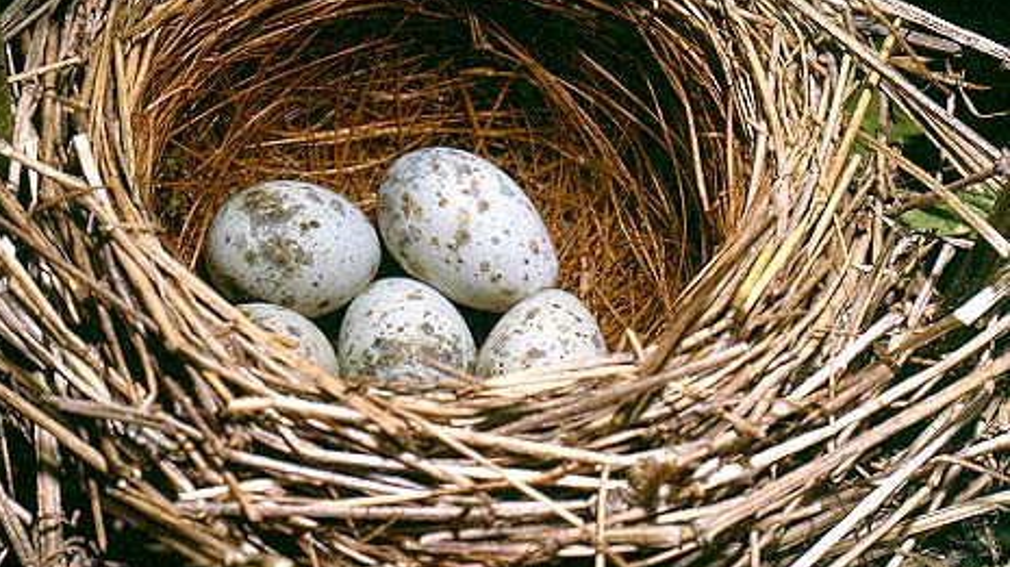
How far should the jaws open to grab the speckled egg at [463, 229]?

1.3 centimeters

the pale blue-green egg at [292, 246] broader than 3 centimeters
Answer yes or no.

no

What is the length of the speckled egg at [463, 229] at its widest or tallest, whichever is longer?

1.8 centimeters

